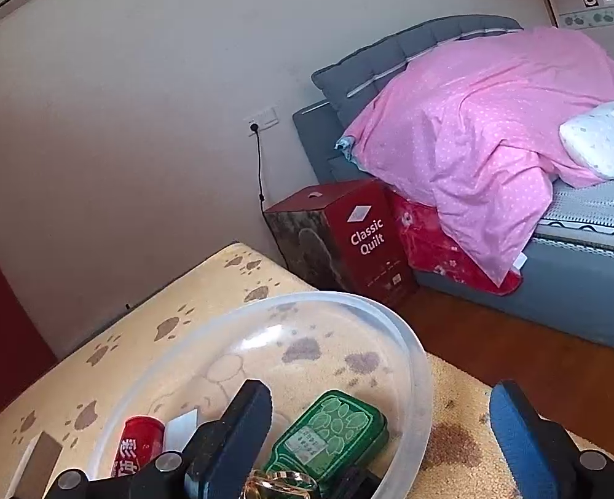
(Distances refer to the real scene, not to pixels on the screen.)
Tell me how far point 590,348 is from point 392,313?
3.307 feet

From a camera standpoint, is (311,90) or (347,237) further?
(311,90)

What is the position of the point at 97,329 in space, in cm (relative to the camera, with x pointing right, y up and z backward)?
(-98.2, -33.0, -152.9)

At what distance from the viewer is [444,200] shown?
44.81 inches

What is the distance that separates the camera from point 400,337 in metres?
0.184

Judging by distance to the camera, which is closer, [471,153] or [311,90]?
[471,153]

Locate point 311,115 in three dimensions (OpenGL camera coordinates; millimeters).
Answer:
(2, 635, -1734)

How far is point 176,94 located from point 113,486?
1756 millimetres

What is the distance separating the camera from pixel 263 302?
285 mm

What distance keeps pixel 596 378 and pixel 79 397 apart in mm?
1103

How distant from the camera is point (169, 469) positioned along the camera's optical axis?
72 mm

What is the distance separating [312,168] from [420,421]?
177.4cm

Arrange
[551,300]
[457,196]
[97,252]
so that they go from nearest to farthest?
1. [551,300]
2. [457,196]
3. [97,252]

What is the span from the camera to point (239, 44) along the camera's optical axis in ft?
5.325

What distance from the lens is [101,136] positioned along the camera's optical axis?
144.4 cm

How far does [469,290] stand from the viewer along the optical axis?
1.242 m

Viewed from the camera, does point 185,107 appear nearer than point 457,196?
No

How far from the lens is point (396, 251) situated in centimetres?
146.3

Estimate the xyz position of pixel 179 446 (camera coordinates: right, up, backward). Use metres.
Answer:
(-0.083, -0.115, -0.200)

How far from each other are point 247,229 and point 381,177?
0.680m

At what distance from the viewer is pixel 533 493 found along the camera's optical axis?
0.063m

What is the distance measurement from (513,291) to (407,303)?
0.485 m

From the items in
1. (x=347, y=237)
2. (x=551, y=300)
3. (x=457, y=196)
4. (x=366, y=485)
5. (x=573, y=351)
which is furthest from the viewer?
(x=347, y=237)
